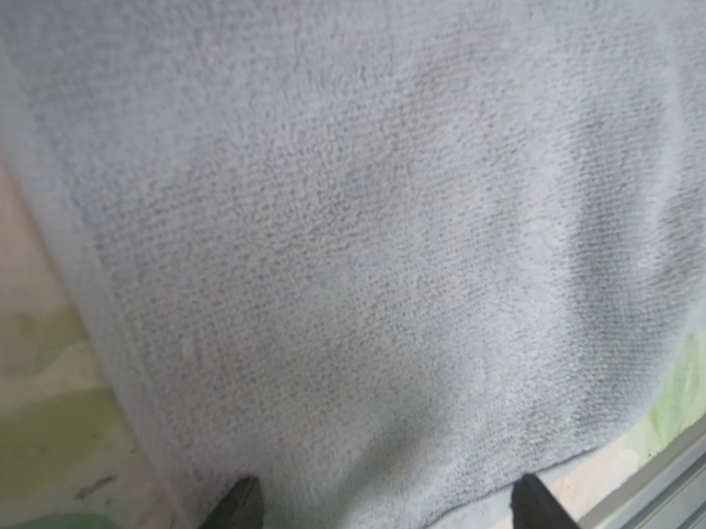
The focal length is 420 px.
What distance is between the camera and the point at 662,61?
0.105 meters

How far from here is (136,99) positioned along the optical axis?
0.077 metres

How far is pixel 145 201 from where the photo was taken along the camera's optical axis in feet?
0.266

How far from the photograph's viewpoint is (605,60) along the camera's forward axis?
0.098m

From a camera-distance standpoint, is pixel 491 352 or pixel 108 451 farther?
pixel 491 352

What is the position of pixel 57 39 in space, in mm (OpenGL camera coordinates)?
(-47, 34, -72)

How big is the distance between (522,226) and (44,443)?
0.109m

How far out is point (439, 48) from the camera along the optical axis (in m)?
0.087

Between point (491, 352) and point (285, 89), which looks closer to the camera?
point (285, 89)

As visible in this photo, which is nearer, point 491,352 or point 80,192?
point 80,192

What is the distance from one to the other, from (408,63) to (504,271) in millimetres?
52

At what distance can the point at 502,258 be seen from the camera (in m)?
0.103

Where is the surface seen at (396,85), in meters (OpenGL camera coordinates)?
(0.009, 0.035, -0.087)

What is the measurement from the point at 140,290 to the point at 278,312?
0.026 m

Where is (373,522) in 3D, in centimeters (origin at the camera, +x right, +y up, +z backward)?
(0.6, -6.5, -11.3)

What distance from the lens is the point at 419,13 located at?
8.5 cm

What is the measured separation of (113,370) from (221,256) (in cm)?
2.8

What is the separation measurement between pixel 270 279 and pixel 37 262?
3.9 cm

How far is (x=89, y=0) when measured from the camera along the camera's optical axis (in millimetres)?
73

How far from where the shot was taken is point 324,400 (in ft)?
0.332

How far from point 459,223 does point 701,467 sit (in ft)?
0.628
